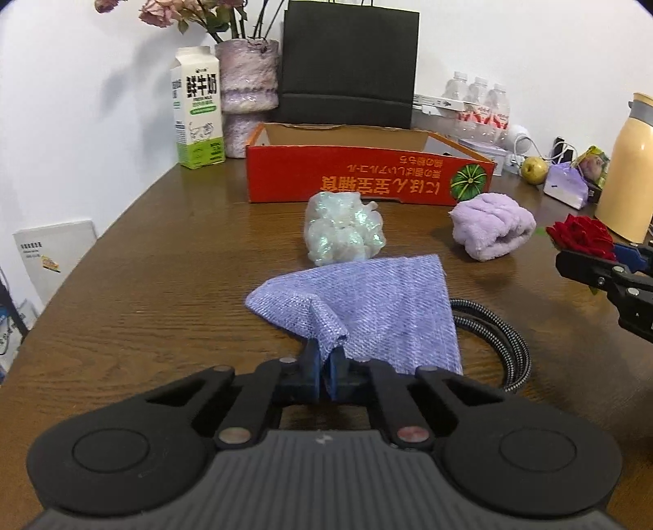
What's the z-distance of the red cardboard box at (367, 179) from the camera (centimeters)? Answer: 35.1 cm
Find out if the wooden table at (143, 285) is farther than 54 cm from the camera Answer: no
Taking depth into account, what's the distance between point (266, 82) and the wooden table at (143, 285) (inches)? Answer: 17.2 in
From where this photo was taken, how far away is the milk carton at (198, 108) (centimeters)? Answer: 44.0 cm
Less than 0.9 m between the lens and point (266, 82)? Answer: yes
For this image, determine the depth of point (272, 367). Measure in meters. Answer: 0.097 m
